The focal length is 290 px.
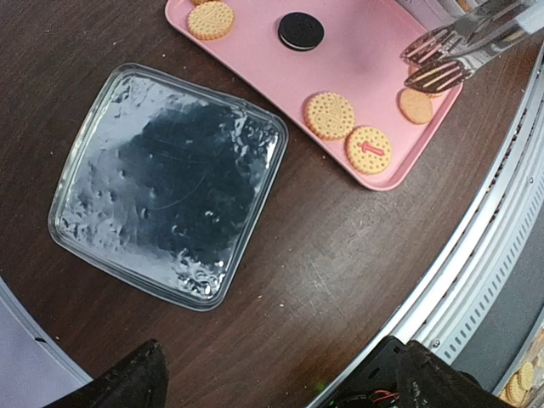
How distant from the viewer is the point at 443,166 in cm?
28.5

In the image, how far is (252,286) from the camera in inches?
9.85

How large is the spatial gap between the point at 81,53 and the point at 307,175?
0.909 ft

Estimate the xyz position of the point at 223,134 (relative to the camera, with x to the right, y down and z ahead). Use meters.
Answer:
(-0.051, -0.070, 0.246)

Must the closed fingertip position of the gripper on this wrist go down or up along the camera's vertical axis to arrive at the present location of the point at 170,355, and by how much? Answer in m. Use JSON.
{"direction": "down", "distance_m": 0.083}

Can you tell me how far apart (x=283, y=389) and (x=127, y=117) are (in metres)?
0.306

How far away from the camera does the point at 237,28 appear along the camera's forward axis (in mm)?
246

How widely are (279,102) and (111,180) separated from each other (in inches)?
6.71

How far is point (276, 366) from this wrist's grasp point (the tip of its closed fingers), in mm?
187

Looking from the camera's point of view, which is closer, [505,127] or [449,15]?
[449,15]

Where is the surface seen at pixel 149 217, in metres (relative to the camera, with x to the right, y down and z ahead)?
(-0.115, 0.004, 0.234)

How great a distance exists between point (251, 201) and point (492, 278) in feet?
1.044

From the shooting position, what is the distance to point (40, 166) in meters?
0.218

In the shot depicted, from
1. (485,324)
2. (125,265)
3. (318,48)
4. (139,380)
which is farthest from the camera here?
(485,324)

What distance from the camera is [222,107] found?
0.245 metres

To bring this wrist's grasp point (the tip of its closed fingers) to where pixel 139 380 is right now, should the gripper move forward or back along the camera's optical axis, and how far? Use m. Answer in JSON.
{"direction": "back", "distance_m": 0.020}

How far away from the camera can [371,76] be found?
269 millimetres

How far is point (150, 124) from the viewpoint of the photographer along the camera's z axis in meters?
0.235

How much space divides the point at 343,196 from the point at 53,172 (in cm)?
28.9

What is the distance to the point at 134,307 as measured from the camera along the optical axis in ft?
0.764

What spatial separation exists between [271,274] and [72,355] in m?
0.231

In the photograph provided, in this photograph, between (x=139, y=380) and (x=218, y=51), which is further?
(x=218, y=51)

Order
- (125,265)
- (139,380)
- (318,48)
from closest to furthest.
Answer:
(139,380) → (125,265) → (318,48)

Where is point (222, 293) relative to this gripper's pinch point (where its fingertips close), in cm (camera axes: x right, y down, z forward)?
(-5.2, 1.8, 15.0)

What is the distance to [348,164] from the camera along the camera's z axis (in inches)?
10.24

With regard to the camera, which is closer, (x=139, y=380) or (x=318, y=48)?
(x=139, y=380)

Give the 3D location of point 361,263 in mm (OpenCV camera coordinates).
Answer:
(79, 49, 267)
